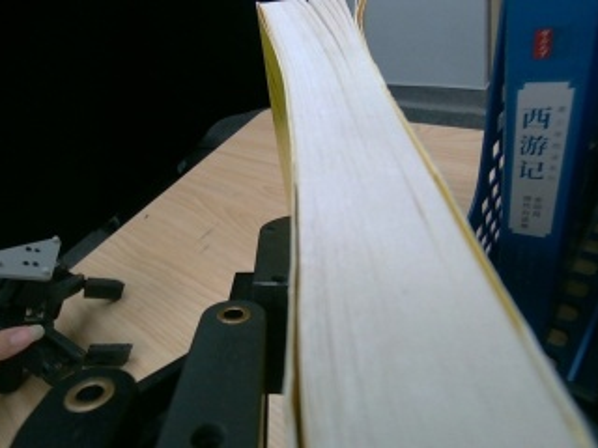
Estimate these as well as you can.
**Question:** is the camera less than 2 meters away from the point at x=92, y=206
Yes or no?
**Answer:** Yes

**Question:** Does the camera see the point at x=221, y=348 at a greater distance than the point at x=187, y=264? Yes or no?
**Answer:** No

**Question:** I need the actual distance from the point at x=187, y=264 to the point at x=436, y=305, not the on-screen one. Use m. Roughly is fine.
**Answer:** That's roughly 0.43 meters.

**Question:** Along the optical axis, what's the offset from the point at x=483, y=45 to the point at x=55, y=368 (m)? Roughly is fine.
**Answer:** Something like -1.09 meters.

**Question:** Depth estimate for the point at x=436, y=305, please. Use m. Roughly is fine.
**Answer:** It's 0.07 meters away.

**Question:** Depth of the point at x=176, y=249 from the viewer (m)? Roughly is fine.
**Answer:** It's 0.50 meters away.

